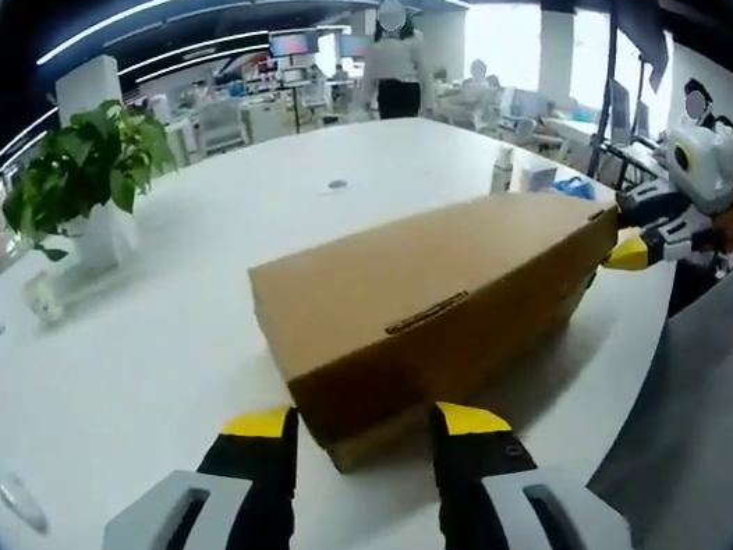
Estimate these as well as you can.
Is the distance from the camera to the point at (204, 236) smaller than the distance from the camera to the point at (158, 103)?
Yep
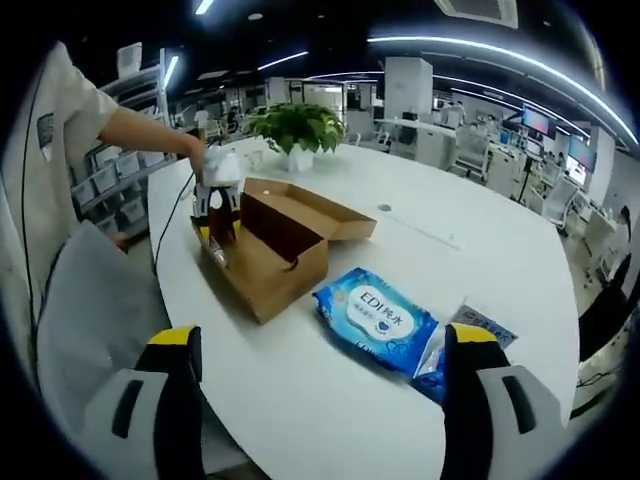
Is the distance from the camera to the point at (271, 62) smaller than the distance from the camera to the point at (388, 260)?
Nope
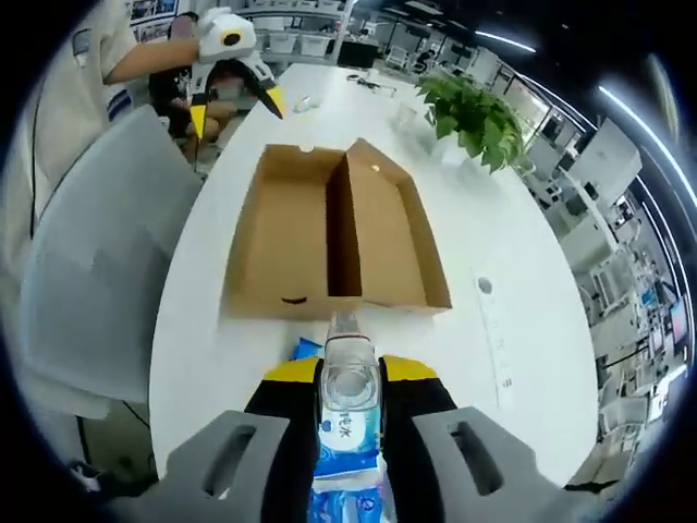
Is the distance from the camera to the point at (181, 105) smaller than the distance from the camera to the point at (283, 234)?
Nope
